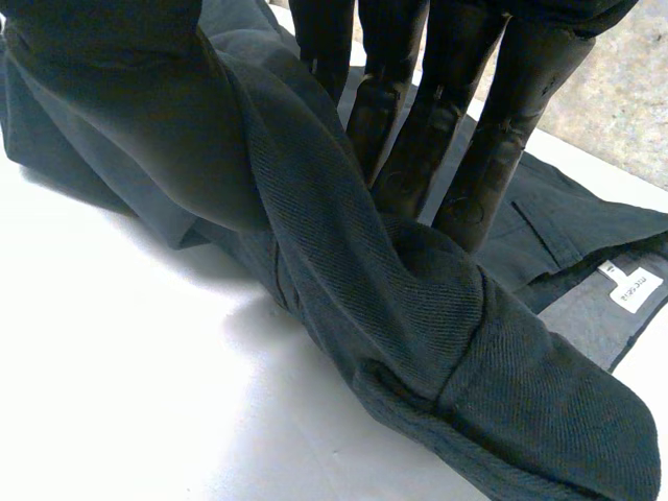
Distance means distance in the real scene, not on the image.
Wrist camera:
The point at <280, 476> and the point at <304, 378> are 3.7 cm apart.
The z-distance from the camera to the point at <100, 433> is 13.8 cm.
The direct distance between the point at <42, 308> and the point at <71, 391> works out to 4.2 cm.
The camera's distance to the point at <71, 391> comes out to 14.6 cm.
